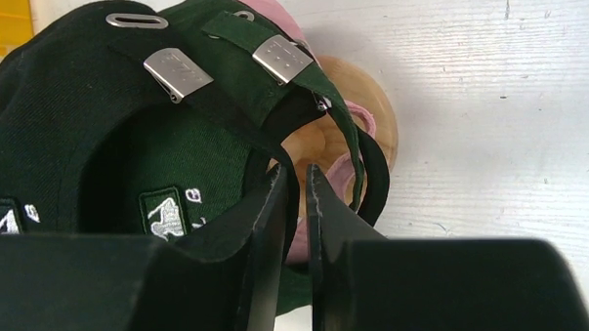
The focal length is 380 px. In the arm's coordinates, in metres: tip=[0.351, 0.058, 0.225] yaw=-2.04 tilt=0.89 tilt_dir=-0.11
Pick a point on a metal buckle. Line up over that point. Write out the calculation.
Metal buckle: at (172, 68)
Where the gripper would land: (400, 134)
Error right in the image ~ -0.040 m
Error up in the image ~ 0.040 m
Image right, in the arm's axes = (cos(yaw), sin(yaw)) = (cos(-2.04), sin(-2.04)) = (-0.452, -0.892)
Image up, in the arm's axes = (-sin(yaw), cos(yaw)) = (0.892, -0.452)
Move = error right * image right + error up * image up = -0.040 * (-0.452, -0.892) + 0.040 * (0.892, -0.452) = (0.054, 0.018) m
New position = tip + move = (0.351, 0.058) + (0.054, 0.018) = (0.405, 0.076) m
Length of the move = sqrt(0.054**2 + 0.018**2) = 0.057 m
Lined up already (within 0.02 m)? 0.057 >= 0.02, so no
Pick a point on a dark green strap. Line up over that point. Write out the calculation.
Dark green strap: at (239, 31)
Where the gripper would land: (400, 134)
Error right in the image ~ -0.033 m
Error up in the image ~ 0.058 m
Image right, in the arm's axes = (cos(yaw), sin(yaw)) = (cos(-2.04), sin(-2.04)) = (-0.452, -0.892)
Image up, in the arm's axes = (-sin(yaw), cos(yaw)) = (0.892, -0.452)
Move = error right * image right + error up * image up = -0.033 * (-0.452, -0.892) + 0.058 * (0.892, -0.452) = (0.067, 0.003) m
New position = tip + move = (0.351, 0.058) + (0.067, 0.003) = (0.418, 0.061) m
Length of the move = sqrt(0.067**2 + 0.003**2) = 0.067 m
Lined up already (within 0.02 m)? 0.067 >= 0.02, so no
